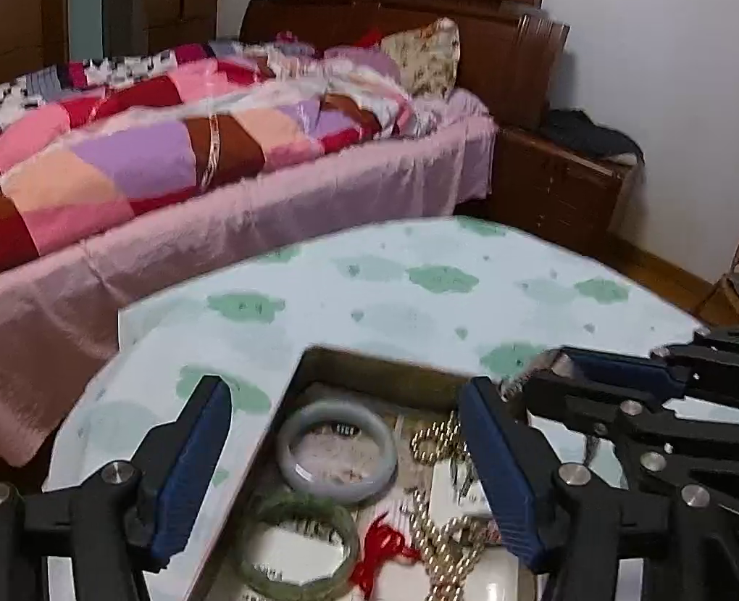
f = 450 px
Query: distance from camera to the red knot at (382, 549), in cm?
Result: ~21.4 cm
Query: From the camera, how far is the spot at pixel (82, 214), in cm?
Result: ~66.8 cm
Query: depth check: the open metal tin at (375, 362) vs the wooden nightstand at (556, 190), which is farther
Result: The wooden nightstand
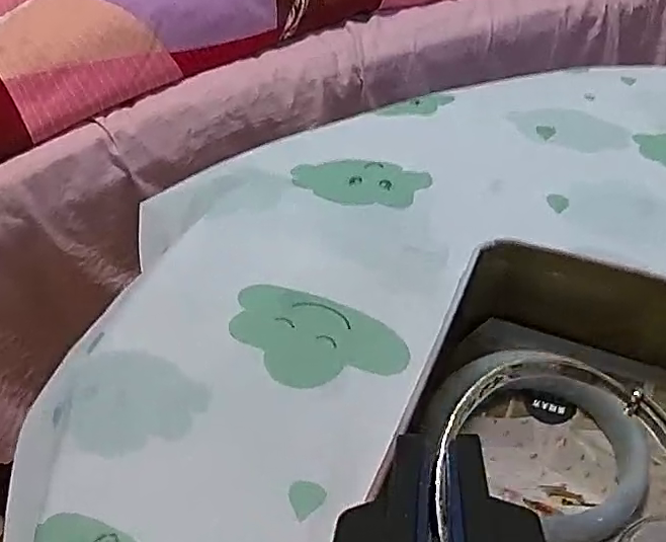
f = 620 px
Query: distance from camera to the open gold-walled metal tin at (627, 268), in cm?
Result: ~18.7 cm
Query: From the camera, how far is the spot at pixel (643, 14), in cm?
Result: ~112.0 cm
Query: depth check: the spot at pixel (581, 2) vs the spot at pixel (254, 280), which is farther
Result: The spot at pixel (581, 2)
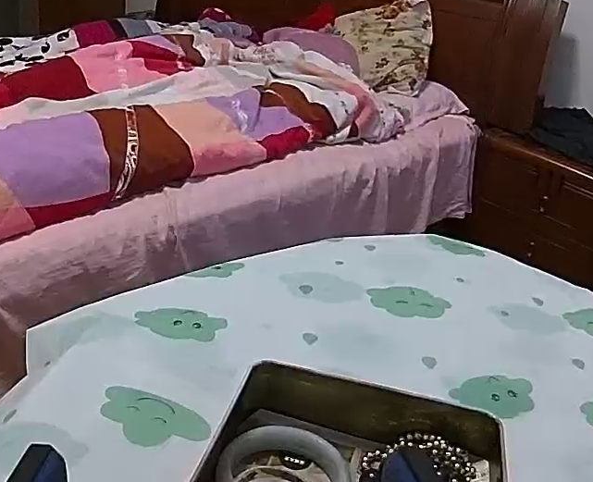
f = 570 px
Query: distance from camera to the spot at pixel (159, 41), in cm?
Result: ~148.1 cm
Query: From the camera, how far is the bed at (77, 186), in cm?
Result: ~88.5 cm
Query: depth check: the cloud-print cloth at (446, 316) vs the spot at pixel (43, 160), which is farther
Result: The spot at pixel (43, 160)
